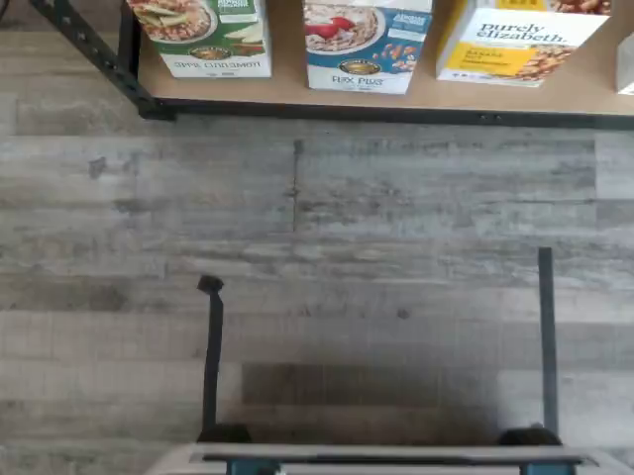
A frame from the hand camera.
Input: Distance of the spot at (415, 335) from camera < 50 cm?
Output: No
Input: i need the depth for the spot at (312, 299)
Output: 83.4 cm
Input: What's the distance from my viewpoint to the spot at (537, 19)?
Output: 59.1 cm
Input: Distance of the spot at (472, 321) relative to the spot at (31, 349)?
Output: 61.4 cm
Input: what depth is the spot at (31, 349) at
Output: 83.8 cm
